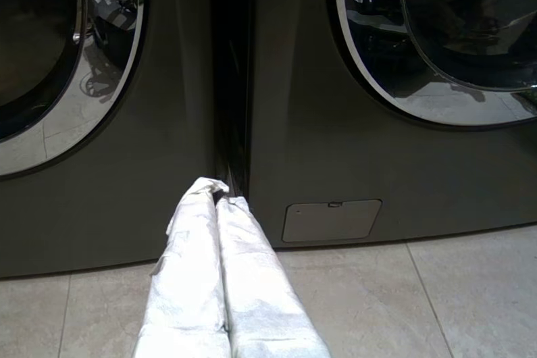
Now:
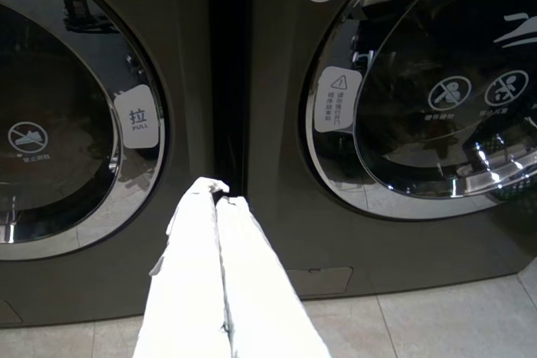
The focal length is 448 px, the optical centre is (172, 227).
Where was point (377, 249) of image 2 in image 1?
[412, 174]
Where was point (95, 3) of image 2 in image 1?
out of view
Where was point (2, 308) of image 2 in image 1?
out of view
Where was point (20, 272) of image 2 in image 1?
out of view
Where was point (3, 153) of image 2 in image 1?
out of view
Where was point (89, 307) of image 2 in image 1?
[62, 252]
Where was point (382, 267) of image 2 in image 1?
[417, 201]
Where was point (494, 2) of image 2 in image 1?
out of view
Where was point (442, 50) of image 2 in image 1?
out of view
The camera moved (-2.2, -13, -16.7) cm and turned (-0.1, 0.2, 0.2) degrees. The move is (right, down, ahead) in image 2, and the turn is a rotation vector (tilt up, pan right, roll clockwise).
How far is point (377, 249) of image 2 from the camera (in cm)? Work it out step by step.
Match in image 1: (412, 174)
Lens distortion: small
With the camera's turn undone = (412, 174) rotated by (0.1, -0.2, -0.2) degrees = (410, 172)
Disparity in y = 172 − 249 = -77 px
Pixels from centre = 172 − 227 = -55 px
Depth = (focal length × move down − pixels from centre × move ahead) ÷ disparity = (448 × (-13) − (-55) × (-16.7)) ÷ (-77) = (-5824 − 918.5) ÷ (-77) = -6742.5 ÷ (-77) = 87.6 cm
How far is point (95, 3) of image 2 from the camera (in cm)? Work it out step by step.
Match in image 1: out of view, so can't triangulate
Depth ≈ 48.2 cm
